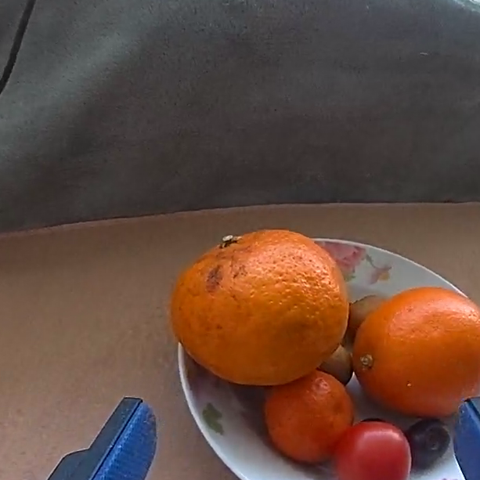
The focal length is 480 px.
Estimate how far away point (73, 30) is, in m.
0.196
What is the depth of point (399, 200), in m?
0.383
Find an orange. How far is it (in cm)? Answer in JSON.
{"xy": [259, 308], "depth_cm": 17.0}
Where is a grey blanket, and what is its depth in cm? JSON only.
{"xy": [194, 64], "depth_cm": 22.6}
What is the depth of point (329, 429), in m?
0.190
